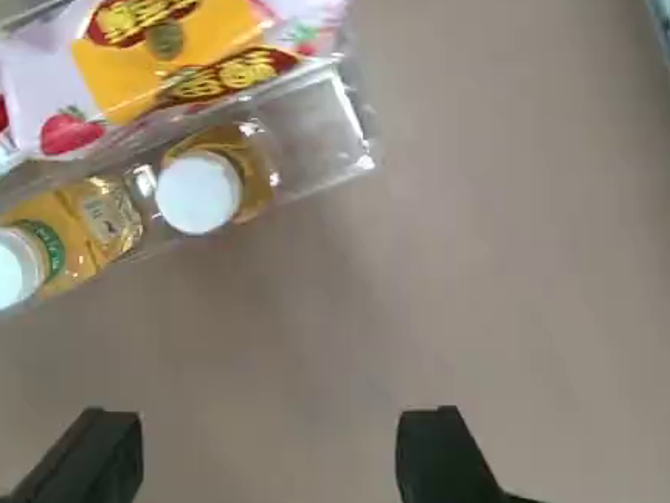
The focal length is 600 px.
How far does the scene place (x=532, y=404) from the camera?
49.9 cm

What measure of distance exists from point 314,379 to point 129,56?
304 mm

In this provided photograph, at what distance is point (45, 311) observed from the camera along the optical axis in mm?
461

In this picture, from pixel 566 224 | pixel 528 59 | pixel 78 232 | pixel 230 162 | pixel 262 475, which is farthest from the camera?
pixel 262 475

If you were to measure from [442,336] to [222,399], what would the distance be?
0.18 metres

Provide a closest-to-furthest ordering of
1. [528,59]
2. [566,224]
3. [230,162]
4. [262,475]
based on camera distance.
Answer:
[230,162], [528,59], [566,224], [262,475]

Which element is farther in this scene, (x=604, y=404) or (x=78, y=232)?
(x=604, y=404)

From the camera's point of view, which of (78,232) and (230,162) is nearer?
(230,162)

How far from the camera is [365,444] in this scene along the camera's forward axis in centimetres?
50.0

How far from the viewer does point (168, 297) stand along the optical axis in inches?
18.24

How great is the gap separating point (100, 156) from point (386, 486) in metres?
0.35

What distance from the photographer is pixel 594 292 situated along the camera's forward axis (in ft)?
1.57

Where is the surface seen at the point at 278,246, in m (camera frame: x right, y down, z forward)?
(-0.044, -0.004, 0.459)

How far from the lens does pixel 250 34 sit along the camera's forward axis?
25.9cm

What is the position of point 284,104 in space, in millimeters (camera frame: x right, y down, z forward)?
(-37, -108, 436)

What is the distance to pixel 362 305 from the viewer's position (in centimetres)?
47.3

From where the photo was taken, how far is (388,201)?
455 millimetres

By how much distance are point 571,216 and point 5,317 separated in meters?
0.45

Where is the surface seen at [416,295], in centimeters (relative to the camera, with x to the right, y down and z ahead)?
(6.3, 3.4, 47.3)

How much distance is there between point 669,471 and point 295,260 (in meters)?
0.36

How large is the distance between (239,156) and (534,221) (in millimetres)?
242

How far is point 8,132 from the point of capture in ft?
0.87

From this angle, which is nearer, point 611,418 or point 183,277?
point 183,277
